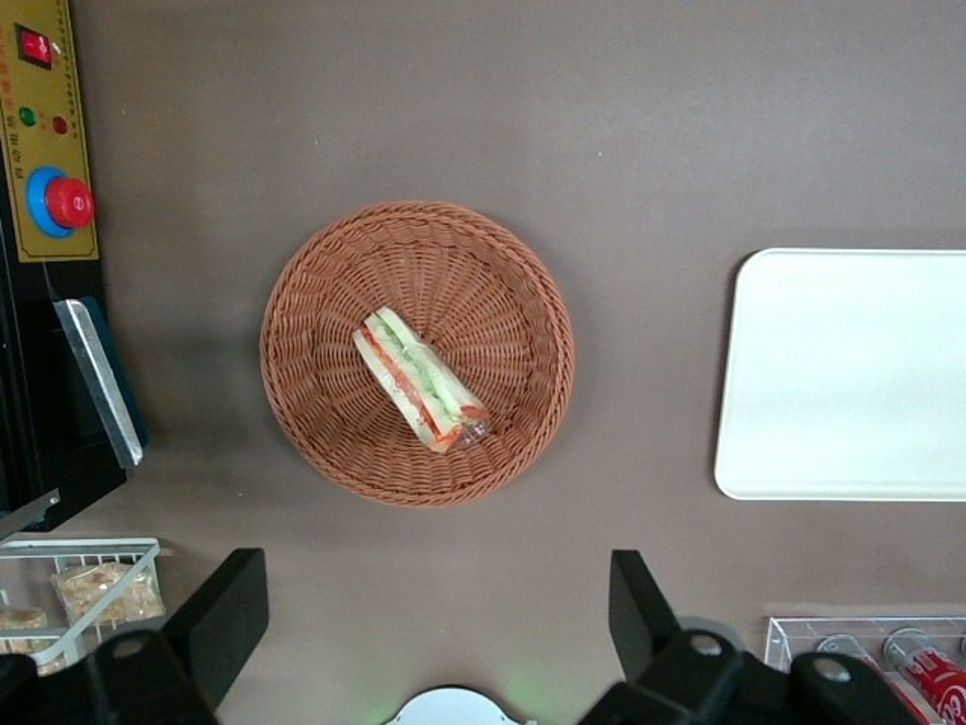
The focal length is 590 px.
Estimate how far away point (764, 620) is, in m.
0.674
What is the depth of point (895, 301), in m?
0.578
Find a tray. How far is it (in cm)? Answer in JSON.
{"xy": [844, 379], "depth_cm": 59.9}
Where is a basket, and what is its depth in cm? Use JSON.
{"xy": [326, 302], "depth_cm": 57.5}
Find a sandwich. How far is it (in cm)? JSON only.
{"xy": [421, 379], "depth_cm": 50.9}
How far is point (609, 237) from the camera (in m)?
0.569
